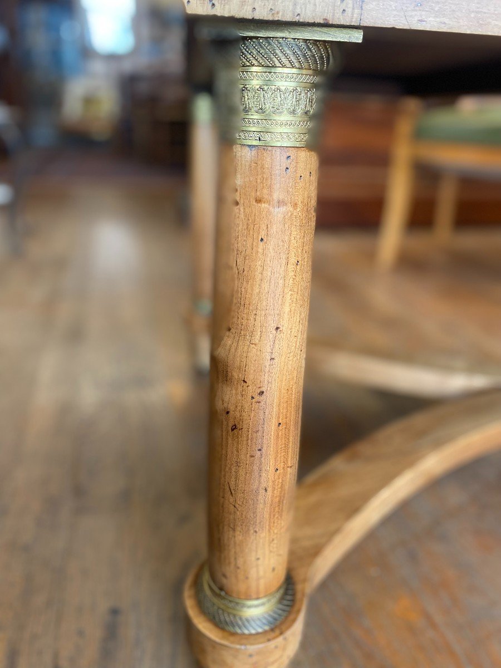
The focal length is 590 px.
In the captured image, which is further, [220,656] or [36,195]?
[36,195]

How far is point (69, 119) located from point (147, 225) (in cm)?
487

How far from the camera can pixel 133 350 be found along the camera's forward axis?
4.31ft

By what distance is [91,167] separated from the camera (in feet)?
15.4

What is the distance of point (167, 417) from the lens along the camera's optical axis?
104 centimetres

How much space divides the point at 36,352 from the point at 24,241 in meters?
1.19

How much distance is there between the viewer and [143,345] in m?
1.34

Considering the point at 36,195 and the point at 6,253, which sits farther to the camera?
the point at 36,195

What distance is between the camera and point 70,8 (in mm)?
6953

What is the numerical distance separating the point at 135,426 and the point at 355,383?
18.2 inches

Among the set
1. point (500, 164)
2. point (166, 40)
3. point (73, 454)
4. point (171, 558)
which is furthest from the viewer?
point (166, 40)

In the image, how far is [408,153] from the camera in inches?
80.3

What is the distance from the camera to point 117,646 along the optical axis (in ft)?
1.92

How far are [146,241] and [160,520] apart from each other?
1.79m

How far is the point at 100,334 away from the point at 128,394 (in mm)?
345

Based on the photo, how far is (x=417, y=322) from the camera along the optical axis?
1.58 meters

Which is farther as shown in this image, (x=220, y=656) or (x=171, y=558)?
(x=171, y=558)

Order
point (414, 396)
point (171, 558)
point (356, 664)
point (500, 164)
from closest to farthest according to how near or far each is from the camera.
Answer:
point (356, 664) → point (171, 558) → point (414, 396) → point (500, 164)

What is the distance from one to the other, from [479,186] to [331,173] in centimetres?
77

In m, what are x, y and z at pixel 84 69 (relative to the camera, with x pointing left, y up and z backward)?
(2.06, 3.29, -7.33)

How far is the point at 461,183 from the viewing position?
279 centimetres

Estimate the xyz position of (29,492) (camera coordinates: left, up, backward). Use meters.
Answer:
(0.31, -0.22, -0.82)

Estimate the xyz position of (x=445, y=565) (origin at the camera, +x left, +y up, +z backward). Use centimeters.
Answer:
(-24, -28, -72)
